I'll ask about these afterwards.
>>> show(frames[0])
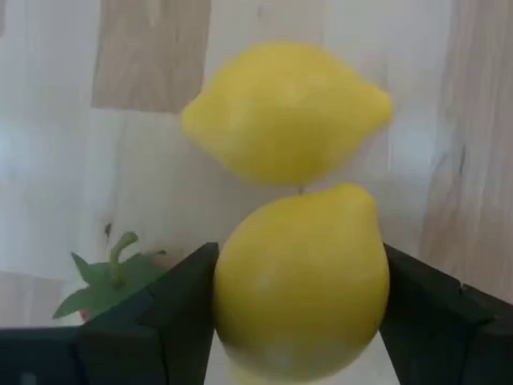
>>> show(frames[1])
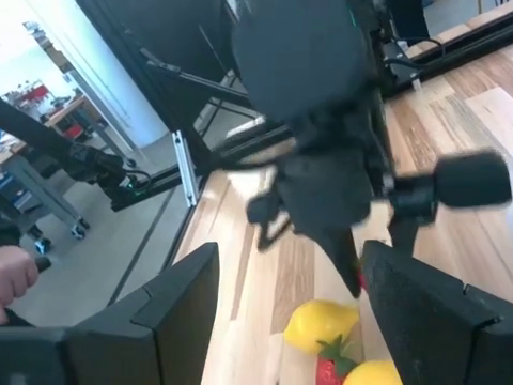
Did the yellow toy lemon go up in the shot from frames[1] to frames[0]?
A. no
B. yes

B

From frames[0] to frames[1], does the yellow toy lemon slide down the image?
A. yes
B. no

A

